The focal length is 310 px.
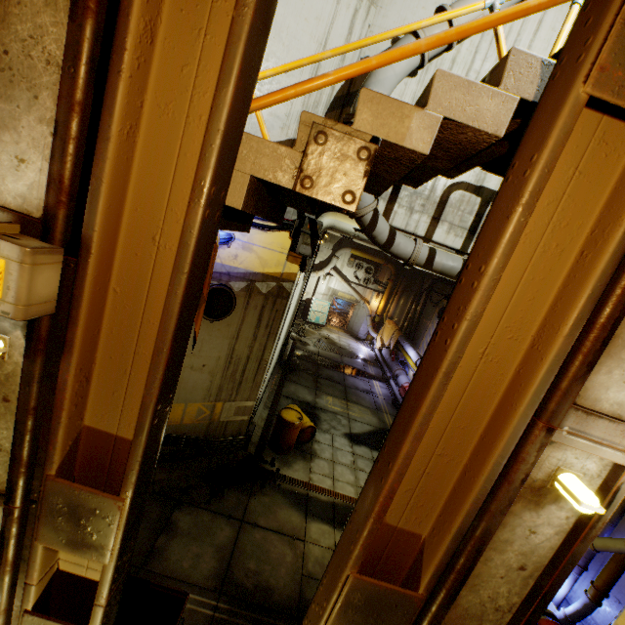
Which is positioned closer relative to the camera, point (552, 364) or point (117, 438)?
point (552, 364)

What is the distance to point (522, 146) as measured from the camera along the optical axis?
1.42m

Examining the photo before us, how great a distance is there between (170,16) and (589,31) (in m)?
1.71

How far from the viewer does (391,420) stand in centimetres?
1409

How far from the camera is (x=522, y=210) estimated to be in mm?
1297

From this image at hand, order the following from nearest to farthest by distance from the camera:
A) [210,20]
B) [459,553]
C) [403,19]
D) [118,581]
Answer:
[210,20] < [459,553] < [118,581] < [403,19]

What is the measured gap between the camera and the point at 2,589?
76.0 inches

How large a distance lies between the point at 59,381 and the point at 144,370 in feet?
1.24

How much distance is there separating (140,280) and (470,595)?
102 inches

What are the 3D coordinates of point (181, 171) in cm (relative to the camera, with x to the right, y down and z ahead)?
(-62, -67, 148)

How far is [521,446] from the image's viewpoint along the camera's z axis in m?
1.58

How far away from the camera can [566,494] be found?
5.11 feet

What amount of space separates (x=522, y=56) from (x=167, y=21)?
2.00 m

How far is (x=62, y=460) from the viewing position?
68.1 inches

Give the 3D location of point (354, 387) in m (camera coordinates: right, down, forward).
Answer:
(2.15, 3.87, 16.17)

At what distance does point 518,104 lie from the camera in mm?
2014

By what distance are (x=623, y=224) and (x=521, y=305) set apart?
19.1 inches

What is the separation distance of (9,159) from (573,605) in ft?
37.6

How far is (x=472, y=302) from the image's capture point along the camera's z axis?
139 centimetres

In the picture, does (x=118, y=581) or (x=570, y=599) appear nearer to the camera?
(x=118, y=581)

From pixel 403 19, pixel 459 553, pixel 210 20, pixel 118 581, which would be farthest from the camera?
pixel 403 19

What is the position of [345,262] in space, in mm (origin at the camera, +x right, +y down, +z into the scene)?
(2611, -4013, 24938)

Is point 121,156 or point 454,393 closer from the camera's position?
point 121,156
